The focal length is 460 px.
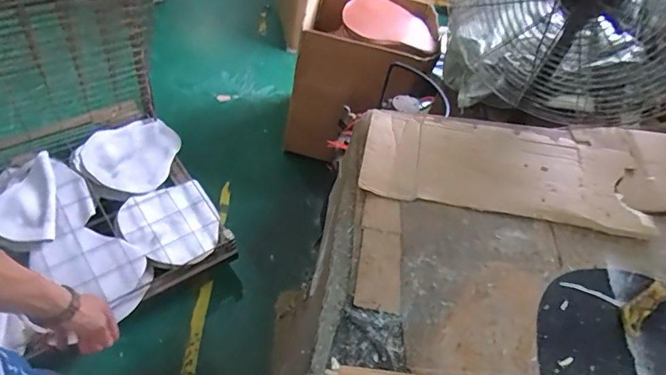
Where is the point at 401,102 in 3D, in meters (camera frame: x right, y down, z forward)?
(0.203, -0.251, 1.353)

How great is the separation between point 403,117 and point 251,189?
0.912 m

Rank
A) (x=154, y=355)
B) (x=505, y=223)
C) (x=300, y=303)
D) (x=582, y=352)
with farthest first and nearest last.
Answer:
(x=300, y=303) → (x=154, y=355) → (x=505, y=223) → (x=582, y=352)

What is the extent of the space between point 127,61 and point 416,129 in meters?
1.055

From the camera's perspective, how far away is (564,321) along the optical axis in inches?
31.14

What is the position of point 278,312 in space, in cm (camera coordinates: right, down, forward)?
(-18.2, 42.0, 153.3)

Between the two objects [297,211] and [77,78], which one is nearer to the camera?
[77,78]

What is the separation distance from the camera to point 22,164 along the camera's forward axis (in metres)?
1.616

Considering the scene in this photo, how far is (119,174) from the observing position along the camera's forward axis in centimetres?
157.5

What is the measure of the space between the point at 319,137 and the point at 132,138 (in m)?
0.717

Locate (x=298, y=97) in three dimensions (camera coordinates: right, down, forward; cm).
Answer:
(-14.1, -37.1, 187.4)

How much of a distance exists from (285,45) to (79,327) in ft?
7.384

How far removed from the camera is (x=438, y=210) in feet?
3.009

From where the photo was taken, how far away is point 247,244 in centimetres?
167.9

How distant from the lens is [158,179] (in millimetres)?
1596

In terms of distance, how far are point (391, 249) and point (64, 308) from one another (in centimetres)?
53.2

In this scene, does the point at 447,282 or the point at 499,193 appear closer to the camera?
the point at 447,282

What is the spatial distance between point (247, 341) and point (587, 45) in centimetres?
129.9

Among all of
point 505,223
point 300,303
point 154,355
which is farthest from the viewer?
point 300,303

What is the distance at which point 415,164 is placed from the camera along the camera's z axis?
3.319 feet

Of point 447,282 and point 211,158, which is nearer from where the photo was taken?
point 447,282

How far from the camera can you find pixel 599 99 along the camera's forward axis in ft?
4.162

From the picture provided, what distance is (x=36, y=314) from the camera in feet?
1.935
